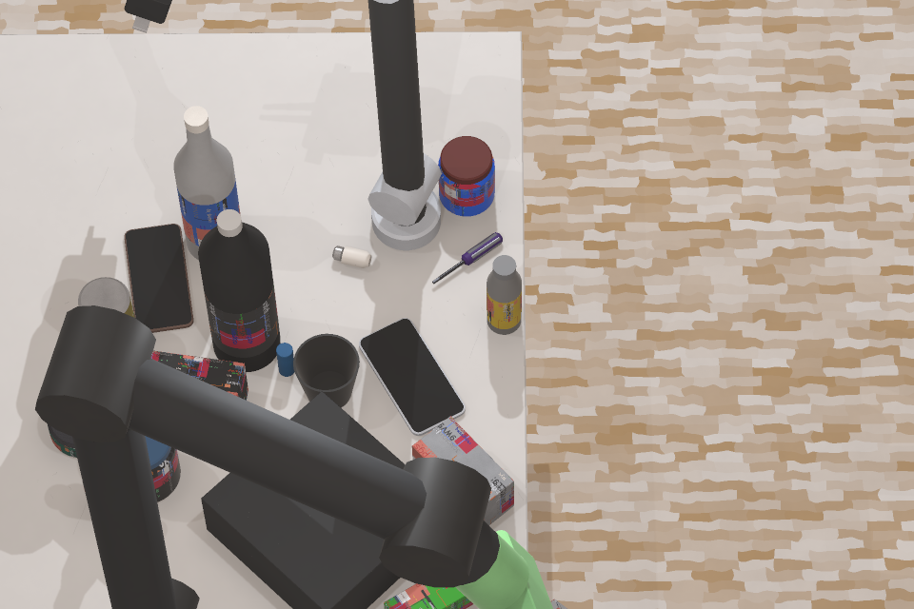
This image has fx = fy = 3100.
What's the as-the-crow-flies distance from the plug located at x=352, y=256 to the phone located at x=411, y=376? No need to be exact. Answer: Estimated: 19 centimetres.
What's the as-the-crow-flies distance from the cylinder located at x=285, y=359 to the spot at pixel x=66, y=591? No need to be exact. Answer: Estimated: 41 centimetres.
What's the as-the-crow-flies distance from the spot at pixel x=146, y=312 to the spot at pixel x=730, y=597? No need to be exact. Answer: Estimated: 108 centimetres.
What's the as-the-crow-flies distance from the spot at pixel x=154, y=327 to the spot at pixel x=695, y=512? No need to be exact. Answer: Estimated: 103 centimetres.
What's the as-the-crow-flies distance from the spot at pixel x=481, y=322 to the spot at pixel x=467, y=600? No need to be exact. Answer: Estimated: 41 centimetres.
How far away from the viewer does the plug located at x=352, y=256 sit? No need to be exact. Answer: Maybe 407 centimetres.
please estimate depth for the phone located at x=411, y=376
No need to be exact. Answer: Estimated at 400 centimetres.
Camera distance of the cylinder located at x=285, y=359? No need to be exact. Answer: It's roughly 396 centimetres from the lens.
